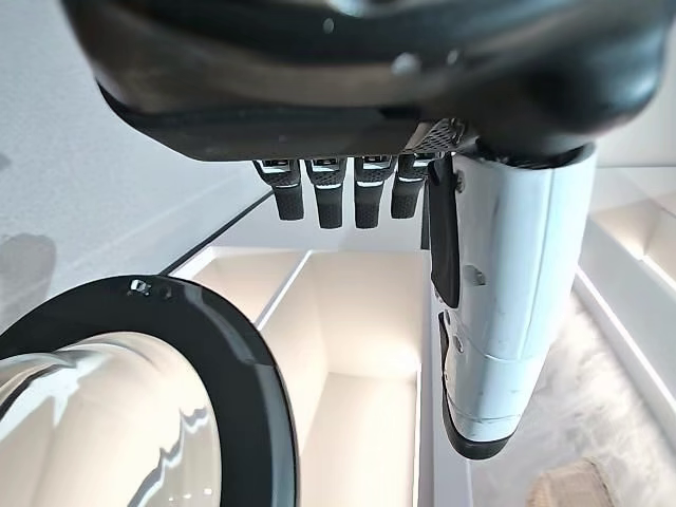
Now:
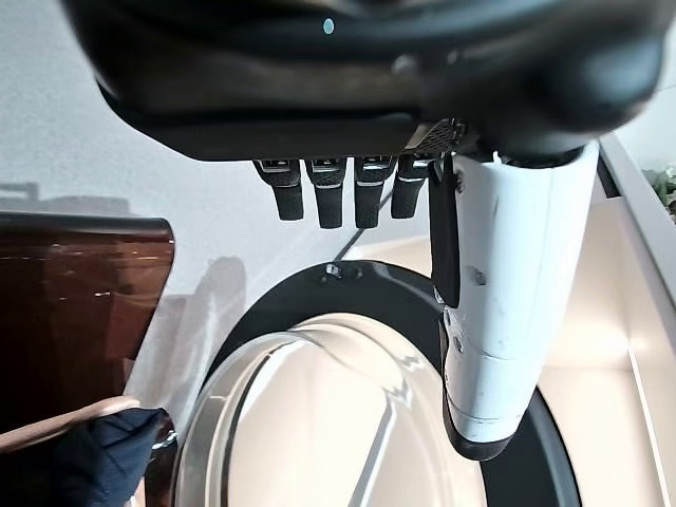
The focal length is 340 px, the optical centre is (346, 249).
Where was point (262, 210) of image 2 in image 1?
[97, 187]
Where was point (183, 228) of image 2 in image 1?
out of view
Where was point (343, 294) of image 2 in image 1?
[147, 312]
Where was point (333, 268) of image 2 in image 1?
[139, 284]
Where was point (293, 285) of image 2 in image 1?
[93, 292]
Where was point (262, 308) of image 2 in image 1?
[48, 312]
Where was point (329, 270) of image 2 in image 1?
[133, 286]
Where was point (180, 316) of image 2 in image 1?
out of view
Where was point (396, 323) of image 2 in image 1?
[191, 353]
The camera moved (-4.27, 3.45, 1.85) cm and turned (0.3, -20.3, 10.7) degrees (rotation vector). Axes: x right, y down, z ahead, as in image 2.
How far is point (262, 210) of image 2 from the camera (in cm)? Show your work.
Same point in image 1: (97, 187)
Lens distortion: small
Without the rotation = (97, 187) rotated by (-0.3, 20.3, -10.7) degrees = (243, 228)
Shift in x = 243 - 262 = -19 px
Pixels from centre = 243 - 346 = -103 px
Depth = (focal length × move right - pixels from centre × move ahead) / shift = (340 × (-4.27) - (-103) × 1.85) / (-19) = (-1451.8 - (-190.55)) / (-19) = -1261.25 / (-19) = 66.4 cm
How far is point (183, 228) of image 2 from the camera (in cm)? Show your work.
Same point in image 1: out of view, so can't triangulate
Depth by eye ≈ 53.8 cm
